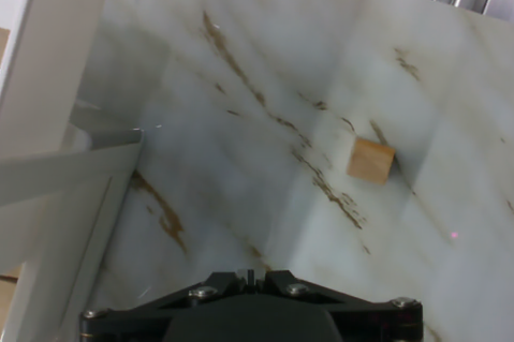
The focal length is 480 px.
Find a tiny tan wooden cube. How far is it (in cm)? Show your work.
Location: (371, 158)
Edge pixels: (350, 155), (389, 167)
Apparent span = √((389 - 350)² + (167 - 155)²) = 41 px
Physical span ≈ 3.1 cm
Depth = focal length · physical span / apparent span = 480 · 3.1 / 41 = 36.3 cm
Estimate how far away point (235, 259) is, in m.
0.43
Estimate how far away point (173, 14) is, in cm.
42.8
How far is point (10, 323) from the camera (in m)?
0.35
